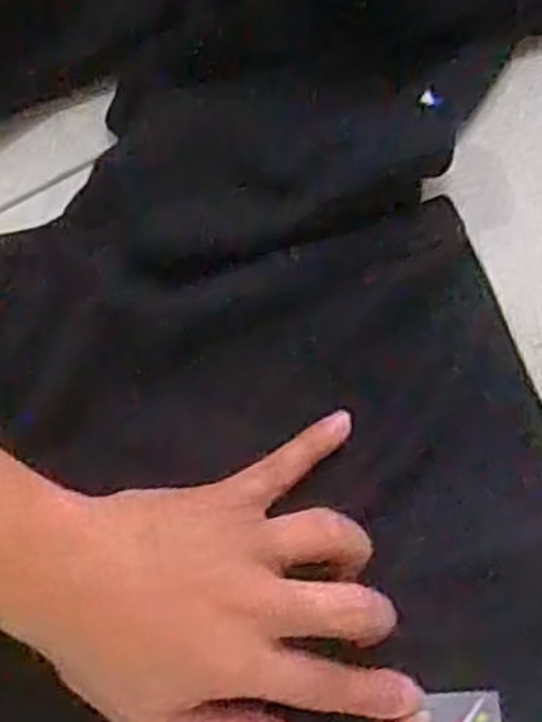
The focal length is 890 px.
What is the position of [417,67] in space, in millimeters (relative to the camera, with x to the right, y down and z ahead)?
(68, -136, 410)

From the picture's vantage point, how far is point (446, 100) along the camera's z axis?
0.408 m

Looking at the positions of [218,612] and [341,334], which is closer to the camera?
[218,612]

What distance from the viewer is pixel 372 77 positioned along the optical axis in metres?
0.414

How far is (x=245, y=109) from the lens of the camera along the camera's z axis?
1.376ft

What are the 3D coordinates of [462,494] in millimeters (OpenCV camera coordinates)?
(85, 59, 408)

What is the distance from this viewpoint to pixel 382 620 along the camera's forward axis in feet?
1.213

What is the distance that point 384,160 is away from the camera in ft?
1.341

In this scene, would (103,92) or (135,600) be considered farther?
(103,92)

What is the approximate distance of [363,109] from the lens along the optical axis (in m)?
0.411

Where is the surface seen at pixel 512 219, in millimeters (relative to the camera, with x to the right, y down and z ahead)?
(113, -66, 423)

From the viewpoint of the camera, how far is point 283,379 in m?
0.405

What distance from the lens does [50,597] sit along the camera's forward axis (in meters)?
0.343

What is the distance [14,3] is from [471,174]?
0.725 feet

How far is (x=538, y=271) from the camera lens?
0.425m

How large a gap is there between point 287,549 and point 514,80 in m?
0.243

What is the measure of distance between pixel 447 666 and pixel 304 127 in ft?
0.814

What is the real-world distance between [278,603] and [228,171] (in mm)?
196

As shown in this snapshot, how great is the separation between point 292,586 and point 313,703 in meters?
0.052

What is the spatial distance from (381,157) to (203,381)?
0.131 metres

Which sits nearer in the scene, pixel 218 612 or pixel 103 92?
pixel 218 612
